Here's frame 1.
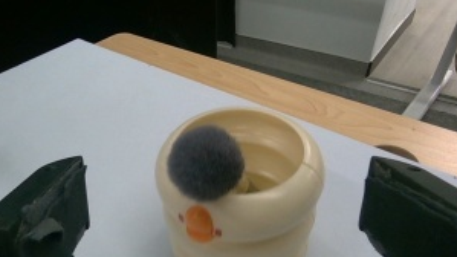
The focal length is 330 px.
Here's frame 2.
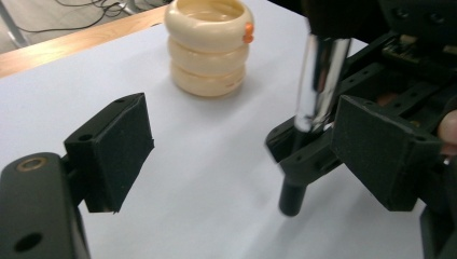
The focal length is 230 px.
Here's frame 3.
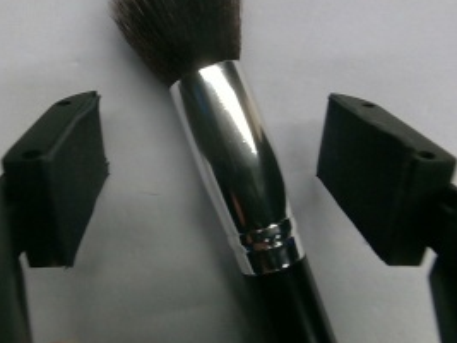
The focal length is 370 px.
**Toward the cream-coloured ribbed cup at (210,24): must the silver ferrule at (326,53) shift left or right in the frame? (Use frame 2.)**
left

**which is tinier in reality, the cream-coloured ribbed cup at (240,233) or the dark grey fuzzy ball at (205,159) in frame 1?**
dark grey fuzzy ball

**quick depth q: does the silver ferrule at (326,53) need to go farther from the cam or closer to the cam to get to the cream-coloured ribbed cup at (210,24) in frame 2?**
farther

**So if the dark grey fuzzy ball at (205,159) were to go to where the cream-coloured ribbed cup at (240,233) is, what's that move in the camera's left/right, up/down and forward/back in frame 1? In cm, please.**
right 2.0; down 3.9; forward 3.0

